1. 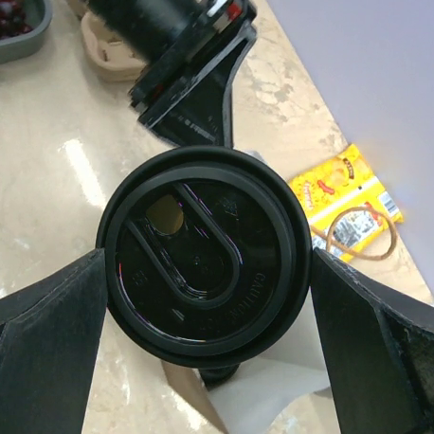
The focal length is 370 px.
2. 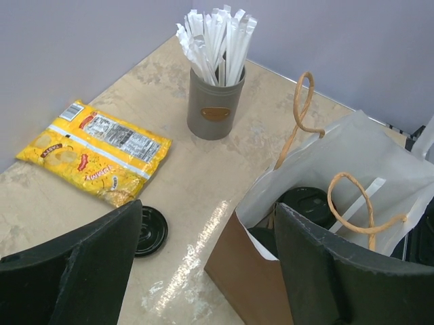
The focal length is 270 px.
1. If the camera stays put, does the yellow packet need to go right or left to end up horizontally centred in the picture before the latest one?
Left
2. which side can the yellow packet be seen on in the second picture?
Left
